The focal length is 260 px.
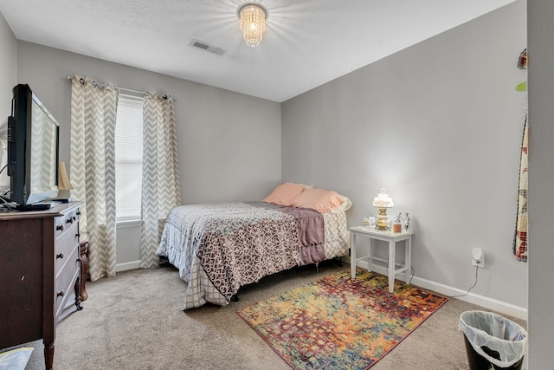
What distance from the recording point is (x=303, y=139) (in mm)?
4094

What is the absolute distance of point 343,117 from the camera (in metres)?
3.46

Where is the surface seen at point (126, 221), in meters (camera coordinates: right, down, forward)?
(-1.85, 0.45, 3.17)

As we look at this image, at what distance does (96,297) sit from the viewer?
2.37m

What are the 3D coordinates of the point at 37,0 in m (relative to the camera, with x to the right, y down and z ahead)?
(-1.90, -1.47, 2.05)

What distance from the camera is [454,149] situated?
94.5 inches

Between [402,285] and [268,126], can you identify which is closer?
[402,285]

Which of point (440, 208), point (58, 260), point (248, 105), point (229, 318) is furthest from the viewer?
point (248, 105)

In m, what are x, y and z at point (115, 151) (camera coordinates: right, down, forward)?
(-1.95, -0.41, 3.10)

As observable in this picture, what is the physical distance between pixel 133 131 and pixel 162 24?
1.41 meters

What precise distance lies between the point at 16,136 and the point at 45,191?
0.55 m

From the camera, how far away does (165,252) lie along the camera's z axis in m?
3.10

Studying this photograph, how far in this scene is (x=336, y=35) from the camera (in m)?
2.52

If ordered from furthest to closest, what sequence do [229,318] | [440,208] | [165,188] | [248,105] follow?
[248,105] → [165,188] → [440,208] → [229,318]

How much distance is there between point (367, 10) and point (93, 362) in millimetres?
3180

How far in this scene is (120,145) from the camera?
3164 mm

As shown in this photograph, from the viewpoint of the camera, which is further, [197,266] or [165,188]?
[165,188]

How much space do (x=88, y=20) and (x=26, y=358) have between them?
2577 millimetres

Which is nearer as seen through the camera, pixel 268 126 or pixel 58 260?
pixel 58 260

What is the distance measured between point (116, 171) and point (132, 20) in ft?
5.56

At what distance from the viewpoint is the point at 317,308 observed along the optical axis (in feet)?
7.09

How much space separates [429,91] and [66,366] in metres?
3.56

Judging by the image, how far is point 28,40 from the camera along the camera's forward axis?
8.59 ft
